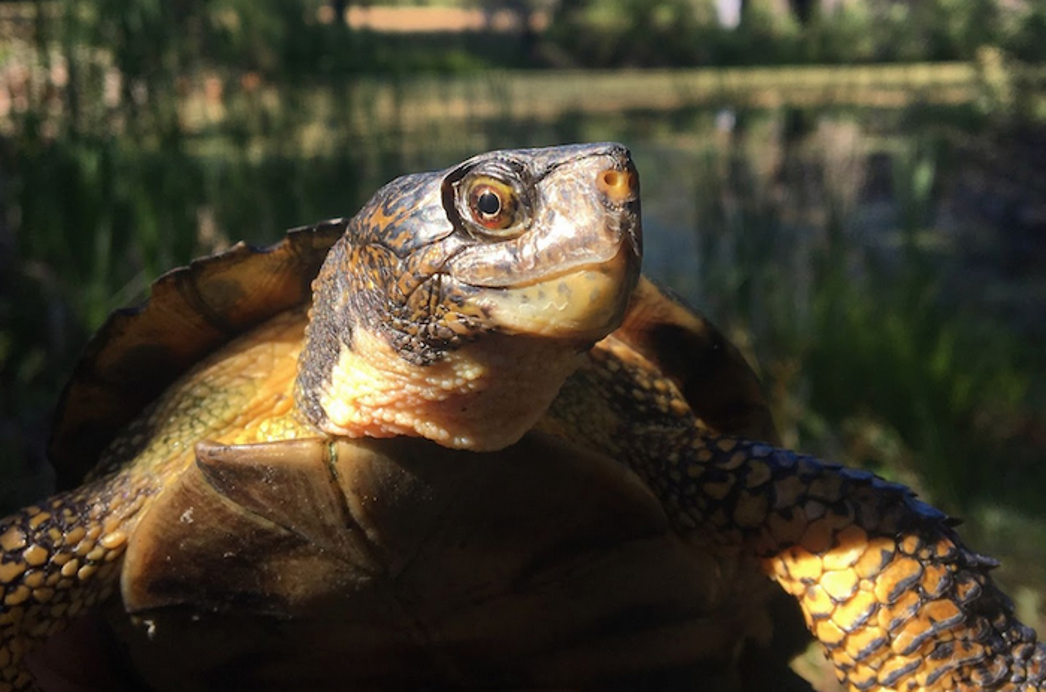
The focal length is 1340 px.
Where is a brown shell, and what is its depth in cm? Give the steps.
Position in the image: (283, 286)
Opposite edges: (91, 340), (743, 357)
Size in the image = √((743 - 91)² + (357 - 340)²) = 652 px
True size ≈ 11.5 cm
Depth = focal length × true size / size in the image = 1340 × 11.5 / 652 = 23.6 cm
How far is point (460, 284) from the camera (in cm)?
16.0
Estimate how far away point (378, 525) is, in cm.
19.4
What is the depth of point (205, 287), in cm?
21.9
